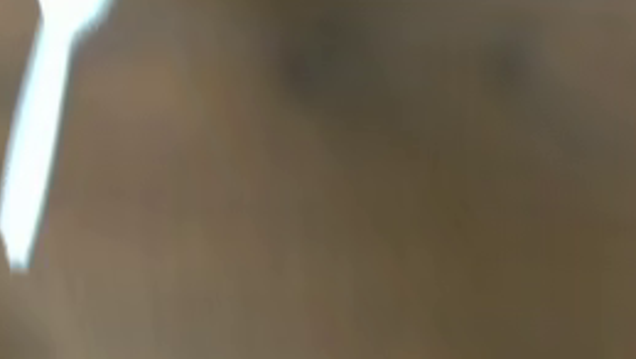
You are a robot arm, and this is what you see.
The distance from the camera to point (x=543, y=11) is 0.400 m.
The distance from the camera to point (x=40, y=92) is 0.339 m.
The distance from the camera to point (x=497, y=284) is 0.364 m.
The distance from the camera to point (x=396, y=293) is 0.353 m.
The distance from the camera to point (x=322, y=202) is 0.356 m.
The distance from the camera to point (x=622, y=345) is 0.369 m.
